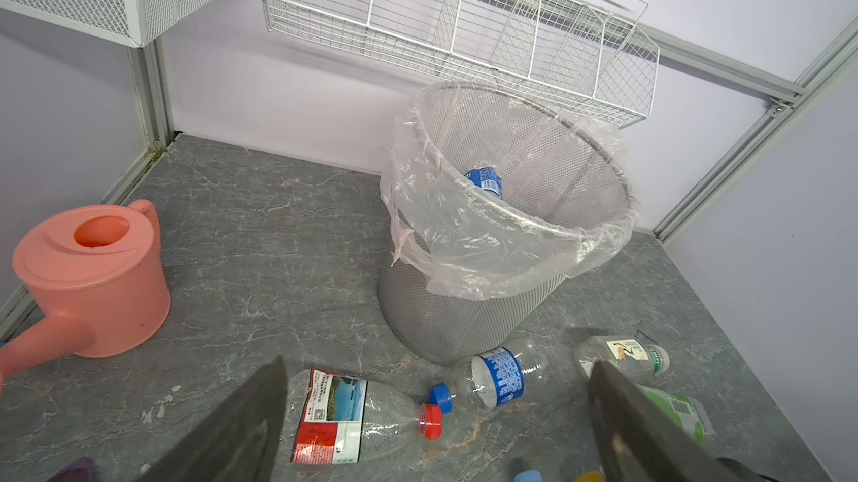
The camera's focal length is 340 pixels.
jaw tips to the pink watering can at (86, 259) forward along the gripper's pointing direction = 19 cm
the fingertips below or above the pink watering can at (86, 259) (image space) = below
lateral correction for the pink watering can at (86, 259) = left
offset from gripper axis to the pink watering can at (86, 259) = left: 30 cm, down: 10 cm
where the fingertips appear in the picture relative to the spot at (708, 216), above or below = below
